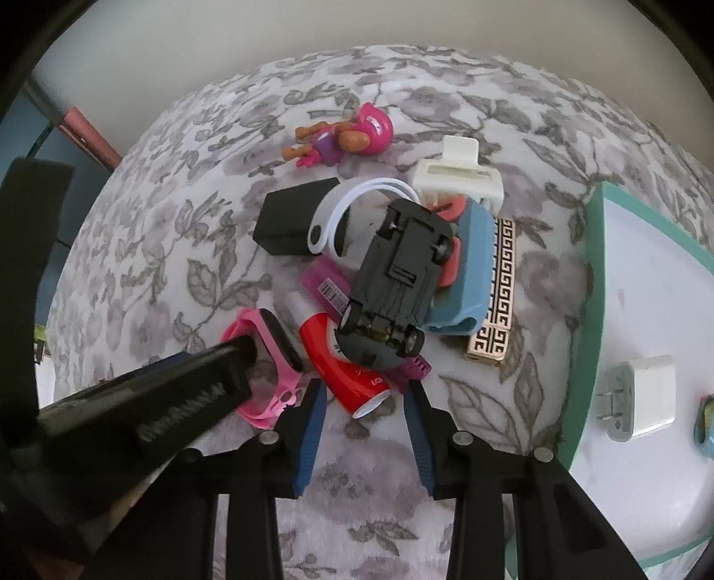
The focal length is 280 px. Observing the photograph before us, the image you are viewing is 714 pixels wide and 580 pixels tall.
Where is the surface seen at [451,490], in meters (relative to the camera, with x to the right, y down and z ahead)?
(0.025, 0.050, 0.064)

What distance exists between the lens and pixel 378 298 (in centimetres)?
11.1

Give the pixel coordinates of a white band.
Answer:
(349, 197)

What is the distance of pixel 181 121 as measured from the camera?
33.8cm

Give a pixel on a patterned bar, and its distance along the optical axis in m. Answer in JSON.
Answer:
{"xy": [496, 295], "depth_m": 0.123}

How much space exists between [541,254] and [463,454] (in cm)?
12.8

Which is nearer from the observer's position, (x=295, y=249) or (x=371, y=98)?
(x=295, y=249)

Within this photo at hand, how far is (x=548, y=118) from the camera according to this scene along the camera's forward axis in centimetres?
15.7

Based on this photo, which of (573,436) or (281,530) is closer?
(573,436)

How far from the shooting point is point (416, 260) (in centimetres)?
11.6

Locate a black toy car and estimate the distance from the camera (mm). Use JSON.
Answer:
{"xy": [397, 277], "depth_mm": 113}

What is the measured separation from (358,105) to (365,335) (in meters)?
0.234

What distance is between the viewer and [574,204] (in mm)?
139

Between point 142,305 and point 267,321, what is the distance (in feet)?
0.550

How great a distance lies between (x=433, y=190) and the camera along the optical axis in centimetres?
13.6

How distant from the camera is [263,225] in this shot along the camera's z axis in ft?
0.505

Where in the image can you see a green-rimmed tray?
(599, 286)

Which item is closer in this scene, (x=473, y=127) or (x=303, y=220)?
(x=303, y=220)

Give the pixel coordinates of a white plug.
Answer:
(643,397)

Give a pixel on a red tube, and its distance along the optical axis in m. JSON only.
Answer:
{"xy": [344, 375], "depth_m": 0.120}

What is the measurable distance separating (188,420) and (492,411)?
130 millimetres

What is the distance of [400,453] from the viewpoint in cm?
12.5

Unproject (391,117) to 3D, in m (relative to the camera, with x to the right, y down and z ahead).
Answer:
(0.025, -0.172, 0.195)
